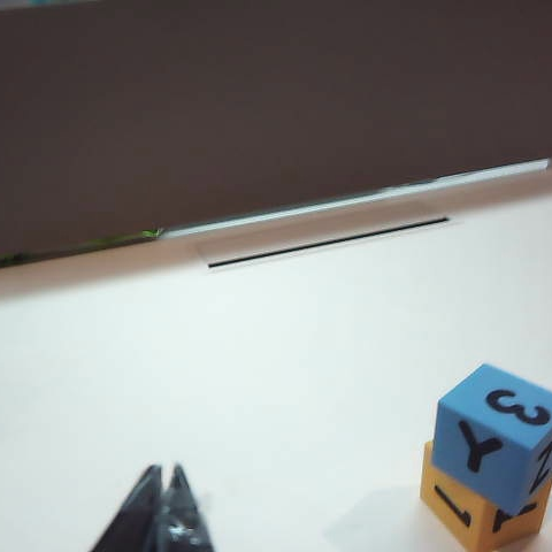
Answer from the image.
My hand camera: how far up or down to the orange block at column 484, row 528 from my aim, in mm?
down 195
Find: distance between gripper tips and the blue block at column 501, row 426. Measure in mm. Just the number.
237
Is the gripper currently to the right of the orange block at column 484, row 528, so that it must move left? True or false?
false
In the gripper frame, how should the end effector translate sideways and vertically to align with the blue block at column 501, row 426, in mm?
right 154, then down 118
